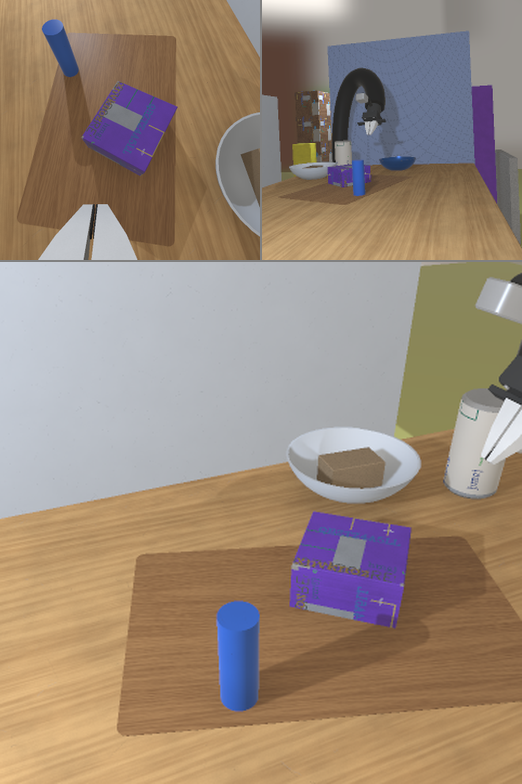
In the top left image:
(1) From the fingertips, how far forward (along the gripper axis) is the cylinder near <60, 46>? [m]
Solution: Looks like 0.200 metres.
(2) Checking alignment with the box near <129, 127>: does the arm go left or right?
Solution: Hmm, right.
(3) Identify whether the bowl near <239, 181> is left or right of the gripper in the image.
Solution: Right for the bowl near <239, 181>.
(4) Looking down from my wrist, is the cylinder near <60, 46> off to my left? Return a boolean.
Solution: True
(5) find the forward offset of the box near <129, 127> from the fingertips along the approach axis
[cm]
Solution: 12.8 centimetres.
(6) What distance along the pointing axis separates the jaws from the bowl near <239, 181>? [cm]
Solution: Approximately 11.5 centimetres.
